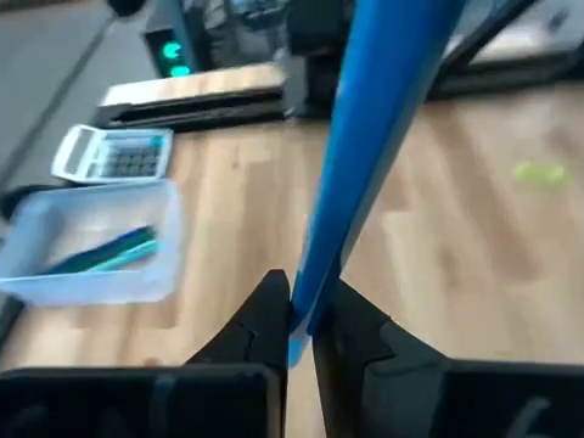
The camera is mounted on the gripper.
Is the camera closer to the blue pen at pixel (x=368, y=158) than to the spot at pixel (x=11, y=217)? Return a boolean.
True

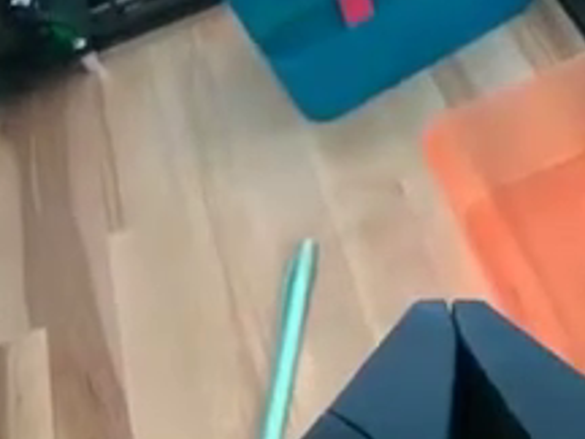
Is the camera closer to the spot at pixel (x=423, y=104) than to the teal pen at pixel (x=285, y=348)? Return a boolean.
False

